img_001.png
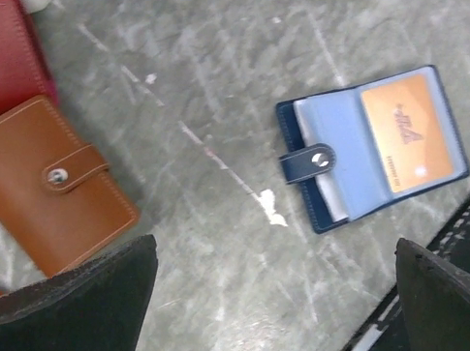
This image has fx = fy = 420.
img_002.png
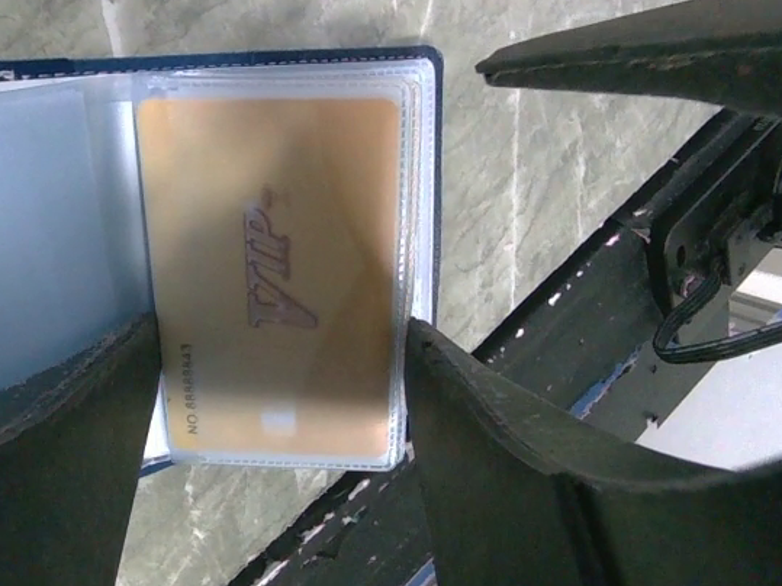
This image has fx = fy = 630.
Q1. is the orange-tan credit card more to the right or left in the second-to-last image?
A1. right

